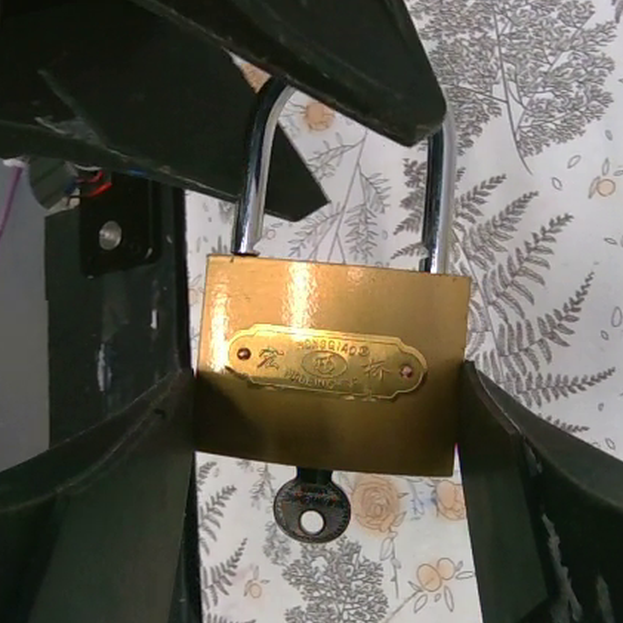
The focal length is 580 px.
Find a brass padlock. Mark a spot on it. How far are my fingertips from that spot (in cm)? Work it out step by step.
Where the fingertips would meet: at (331, 381), depth: about 14.9 cm
Brass padlock: at (330, 363), depth: about 13.9 cm
Forward = object depth - fingertip depth = 13.9 - 14.9 = -1.0 cm
Right of the fingertips: about 0.0 cm
Down from the fingertips: about -0.6 cm
Total distance = sqrt(forward^2 + right^2 + down^2) = sqrt((-1.0)^2 + 0.0^2 + (-0.6)^2) = 1.2 cm
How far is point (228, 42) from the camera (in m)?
0.101
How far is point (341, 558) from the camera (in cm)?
29.8
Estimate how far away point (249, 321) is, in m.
0.141
